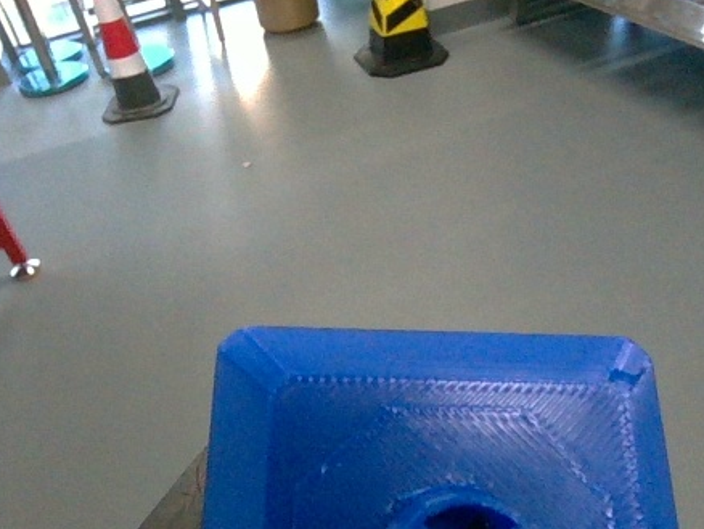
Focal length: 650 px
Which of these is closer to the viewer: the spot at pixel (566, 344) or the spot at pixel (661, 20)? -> spot at pixel (566, 344)
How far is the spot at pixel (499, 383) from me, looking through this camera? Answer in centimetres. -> 6.6
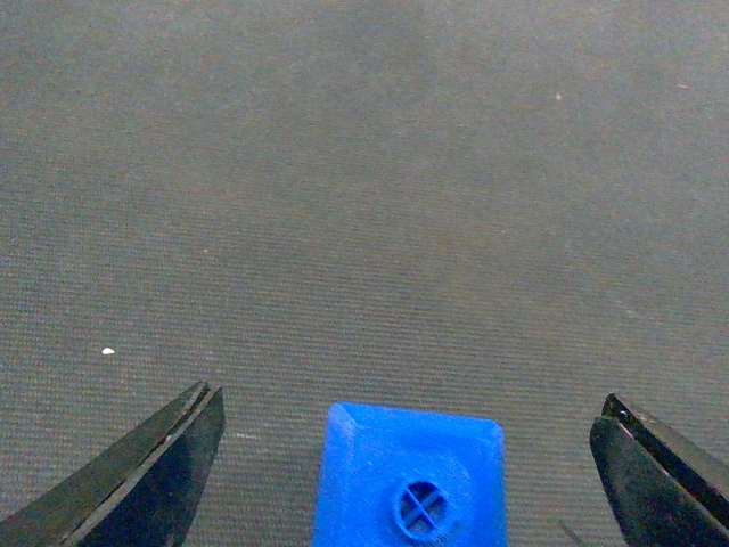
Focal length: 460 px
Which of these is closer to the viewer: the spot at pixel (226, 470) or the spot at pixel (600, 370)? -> spot at pixel (226, 470)
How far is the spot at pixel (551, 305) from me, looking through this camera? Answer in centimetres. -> 21.4
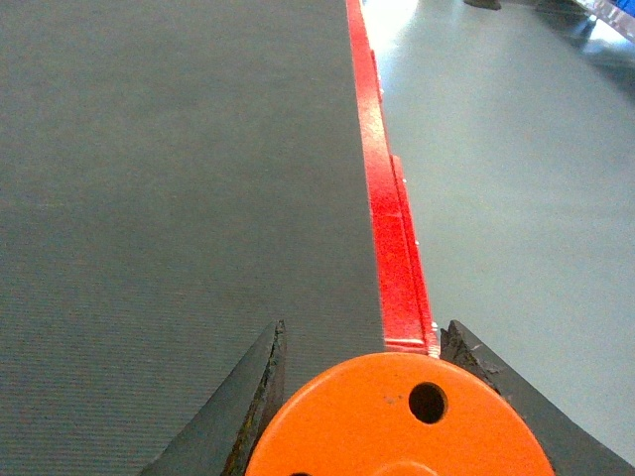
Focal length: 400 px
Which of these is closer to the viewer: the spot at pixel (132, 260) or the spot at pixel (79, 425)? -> spot at pixel (79, 425)
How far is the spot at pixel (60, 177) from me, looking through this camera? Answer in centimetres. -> 34.4
